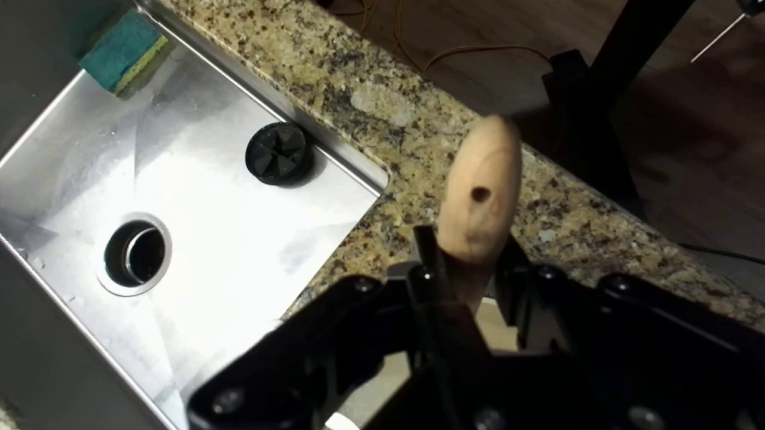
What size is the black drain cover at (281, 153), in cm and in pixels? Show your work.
Physical size: about 8.6 cm
Opposite edges: (245, 153), (312, 153)
Size in the image = 312 - 245 = 67 px
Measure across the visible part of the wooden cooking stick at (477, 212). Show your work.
Physical size: about 2.3 cm
Opposite edges: (442, 205), (512, 220)
Size in the image = sqrt((512 - 442)^2 + (220 - 205)^2) = 72 px
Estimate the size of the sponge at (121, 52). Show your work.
Physical size: about 11.0 cm
Opposite edges: (95, 80), (150, 23)
Size in the image = sqrt((150 - 95)^2 + (80 - 23)^2) = 79 px
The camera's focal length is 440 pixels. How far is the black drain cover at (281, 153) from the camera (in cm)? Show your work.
Depth = focal length * physical size / size in the image = 440 * 8.6 / 67 = 56.5 cm
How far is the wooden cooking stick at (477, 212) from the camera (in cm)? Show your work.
Depth = focal length * physical size / size in the image = 440 * 2.3 / 72 = 14.1 cm
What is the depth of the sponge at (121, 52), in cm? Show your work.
Depth = focal length * physical size / size in the image = 440 * 11.0 / 79 = 61.3 cm
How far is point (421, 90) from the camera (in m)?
0.40
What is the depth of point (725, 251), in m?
1.10
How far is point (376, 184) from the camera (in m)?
0.53
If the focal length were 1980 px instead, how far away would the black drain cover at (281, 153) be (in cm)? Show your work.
Depth = focal length * physical size / size in the image = 1980 * 8.6 / 67 = 254.1 cm
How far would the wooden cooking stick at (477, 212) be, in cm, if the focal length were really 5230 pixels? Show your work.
Depth = focal length * physical size / size in the image = 5230 * 2.3 / 72 = 167.1 cm
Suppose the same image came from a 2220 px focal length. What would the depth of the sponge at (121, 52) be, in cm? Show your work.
Depth = focal length * physical size / size in the image = 2220 * 11.0 / 79 = 309.1 cm
